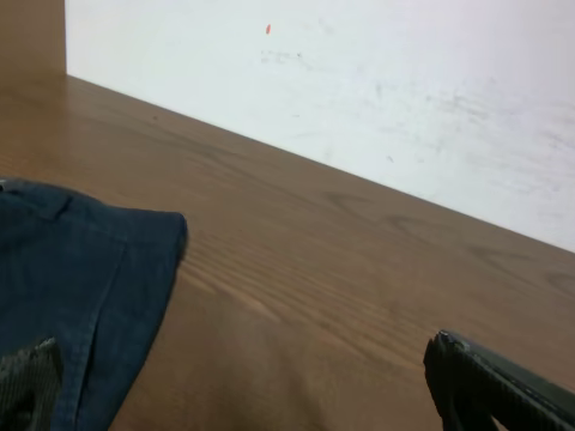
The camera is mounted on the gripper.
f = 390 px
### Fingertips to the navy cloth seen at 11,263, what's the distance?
Distance is 0.270m.

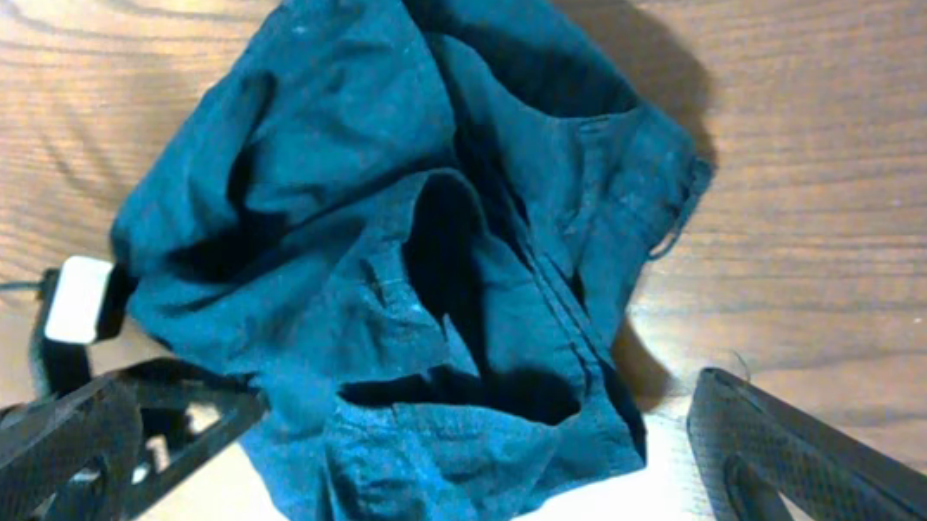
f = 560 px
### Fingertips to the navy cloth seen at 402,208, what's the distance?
Distance is 0.151m.

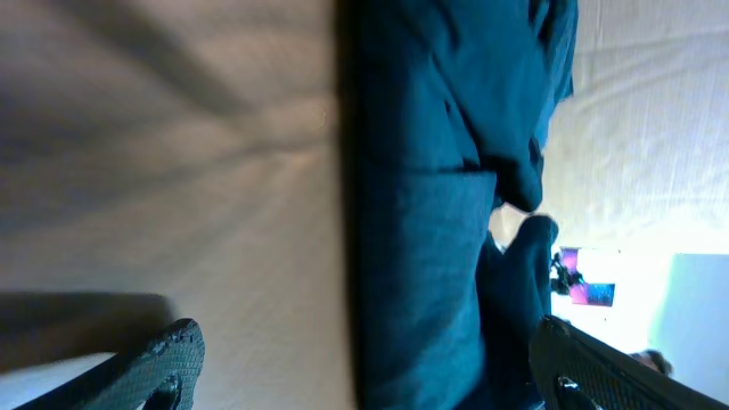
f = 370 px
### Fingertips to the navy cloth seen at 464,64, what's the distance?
Distance is 0.123m.

